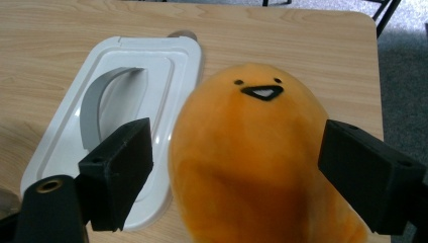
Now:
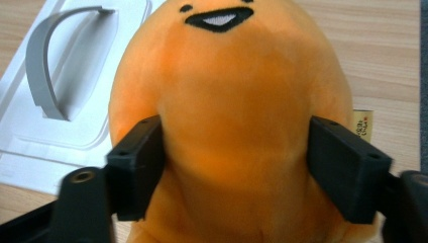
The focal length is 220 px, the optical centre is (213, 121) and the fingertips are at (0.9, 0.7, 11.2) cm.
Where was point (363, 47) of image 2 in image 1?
[341, 103]
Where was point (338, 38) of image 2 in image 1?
[322, 96]
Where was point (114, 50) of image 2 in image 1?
[146, 101]
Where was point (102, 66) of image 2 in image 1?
[136, 114]
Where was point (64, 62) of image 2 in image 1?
[103, 109]
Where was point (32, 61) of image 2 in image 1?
[86, 113]
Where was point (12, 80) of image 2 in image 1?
[59, 125]
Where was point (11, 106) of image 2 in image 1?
[56, 150]
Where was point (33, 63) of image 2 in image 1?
[87, 115]
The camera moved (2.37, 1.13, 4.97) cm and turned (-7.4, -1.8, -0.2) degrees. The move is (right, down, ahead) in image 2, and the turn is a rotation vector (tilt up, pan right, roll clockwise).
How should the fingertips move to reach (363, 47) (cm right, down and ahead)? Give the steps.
Match in image 1: (341, 103)
Lens distortion: small
Corrected for the turn = (341, 103) rotated by (7.4, 1.8, 0.2) degrees = (353, 74)
Shift in y = 74 - 47 = 27 px
Pixels from centre = 74 - 121 = -47 px
Depth = (focal length × move down - pixels from centre × move ahead) / shift = (220 × 1.13 - (-47) × 4.97) / 27 = (248.6 - (-233.59)) / 27 = 482.19 / 27 = 17.9 cm
Right of the camera ≈ 12.4 cm
Down from the camera ≈ -6.1 cm
From the fingertips = (right, down, depth) - fingertips = (12.4, -6.1, 17.9) - (0.9, 0.7, 11.2) = (11.5, -6.8, 6.7) cm
Between the fingers? no
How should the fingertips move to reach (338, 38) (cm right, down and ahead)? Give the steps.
Match in image 1: (322, 96)
Lens distortion: small
Corrected for the turn = (322, 96) rotated by (7.4, 1.8, 0.2) degrees = (334, 66)
Shift in y = 66 - 38 = 28 px
Pixels from centre = 66 - 121 = -55 px
Depth = (focal length × move down - pixels from centre × move ahead) / shift = (220 × 1.13 - (-55) × 4.97) / 28 = (248.6 - (-273.35)) / 28 = 521.95 / 28 = 18.6 cm
Right of the camera = (x - centre x) × depth / focal length = (338 - 213) × 18.6 / 220 = 10.6 cm
Down from the camera = (y - centre y) × depth / focal length = (38 - 121) × 18.6 / 220 = -7.0 cm
From the fingertips = (right, down, depth) - fingertips = (10.6, -7.0, 18.6) - (0.9, 0.7, 11.2) = (9.7, -7.7, 7.4) cm
Between the fingers? no
